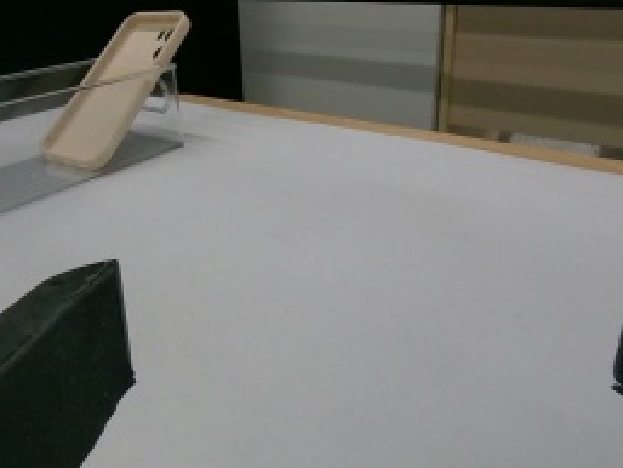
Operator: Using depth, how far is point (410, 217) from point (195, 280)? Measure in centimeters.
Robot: I'd say 15 centimeters.
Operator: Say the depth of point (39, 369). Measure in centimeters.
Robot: Approximately 6 centimeters.
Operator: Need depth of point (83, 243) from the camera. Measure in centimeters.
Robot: About 33 centimeters from the camera.
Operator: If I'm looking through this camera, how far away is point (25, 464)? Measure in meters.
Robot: 0.06 meters or so.
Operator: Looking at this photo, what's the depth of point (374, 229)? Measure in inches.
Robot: Maybe 13 inches.
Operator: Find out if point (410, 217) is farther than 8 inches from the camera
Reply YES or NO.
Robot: YES
